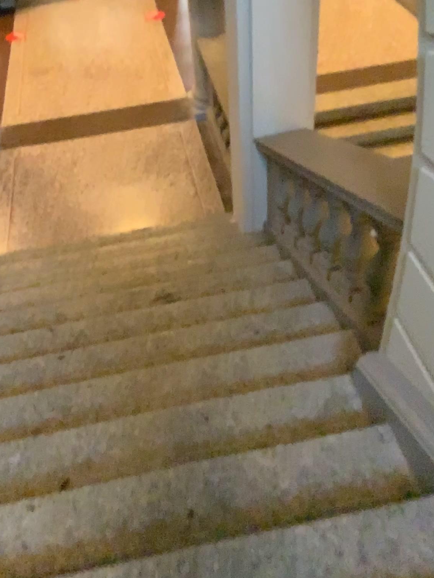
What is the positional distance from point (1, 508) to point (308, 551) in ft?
3.35

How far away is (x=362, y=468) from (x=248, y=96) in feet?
8.02

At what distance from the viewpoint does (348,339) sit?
2.80 metres

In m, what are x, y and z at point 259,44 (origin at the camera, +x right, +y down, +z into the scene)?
(0.25, -1.42, 3.45)

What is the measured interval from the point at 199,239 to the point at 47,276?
1.20 meters

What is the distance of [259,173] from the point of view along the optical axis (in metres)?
4.14

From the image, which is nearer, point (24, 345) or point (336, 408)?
point (336, 408)

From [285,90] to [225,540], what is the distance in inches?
106

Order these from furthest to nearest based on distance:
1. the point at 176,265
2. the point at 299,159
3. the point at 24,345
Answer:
1. the point at 176,265
2. the point at 24,345
3. the point at 299,159

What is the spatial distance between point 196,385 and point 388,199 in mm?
1139

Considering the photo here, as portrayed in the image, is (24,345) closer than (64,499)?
No

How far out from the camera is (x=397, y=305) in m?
1.97

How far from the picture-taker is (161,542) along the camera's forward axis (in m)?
1.88

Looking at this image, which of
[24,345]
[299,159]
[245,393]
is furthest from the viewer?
[24,345]

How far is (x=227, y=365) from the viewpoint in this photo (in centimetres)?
283

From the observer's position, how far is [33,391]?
2820 millimetres

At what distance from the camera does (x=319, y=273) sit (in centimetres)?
354

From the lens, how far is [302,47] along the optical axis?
3.55m

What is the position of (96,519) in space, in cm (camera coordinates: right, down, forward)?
(-38, 73, 196)

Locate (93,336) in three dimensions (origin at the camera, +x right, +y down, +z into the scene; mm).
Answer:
(-677, 260, 3317)

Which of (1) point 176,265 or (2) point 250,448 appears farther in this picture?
(1) point 176,265

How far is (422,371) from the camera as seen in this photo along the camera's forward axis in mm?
1865

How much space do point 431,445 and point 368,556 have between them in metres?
0.37
